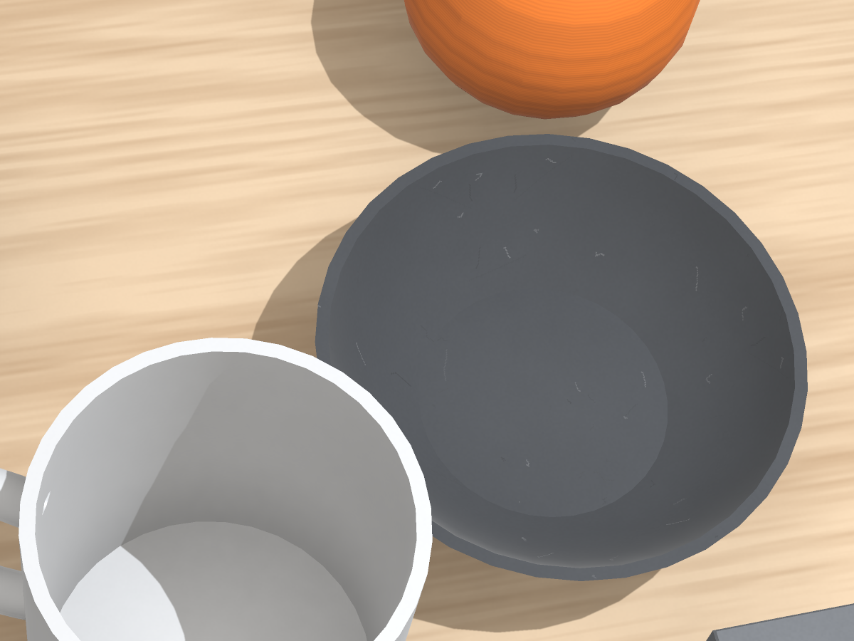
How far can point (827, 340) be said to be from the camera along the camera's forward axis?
1.926 ft

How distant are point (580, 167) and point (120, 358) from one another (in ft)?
0.388

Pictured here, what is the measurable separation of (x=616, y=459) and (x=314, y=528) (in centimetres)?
7.9

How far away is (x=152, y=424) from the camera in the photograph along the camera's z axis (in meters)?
0.487

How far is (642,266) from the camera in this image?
0.576m

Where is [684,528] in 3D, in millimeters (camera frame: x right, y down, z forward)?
(58, 47, 535)

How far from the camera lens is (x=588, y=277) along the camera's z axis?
579 millimetres

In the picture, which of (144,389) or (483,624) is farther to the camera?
(483,624)

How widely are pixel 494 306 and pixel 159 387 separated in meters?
0.125

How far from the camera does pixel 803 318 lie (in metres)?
0.589

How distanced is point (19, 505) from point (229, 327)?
4.70 inches

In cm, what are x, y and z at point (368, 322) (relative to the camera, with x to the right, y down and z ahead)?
(-1.4, 0.0, 55.5)

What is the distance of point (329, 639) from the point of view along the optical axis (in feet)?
1.744

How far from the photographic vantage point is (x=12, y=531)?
0.539 metres

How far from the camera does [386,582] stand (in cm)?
49.7

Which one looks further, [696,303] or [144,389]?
[696,303]

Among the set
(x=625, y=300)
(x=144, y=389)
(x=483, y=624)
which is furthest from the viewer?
(x=625, y=300)
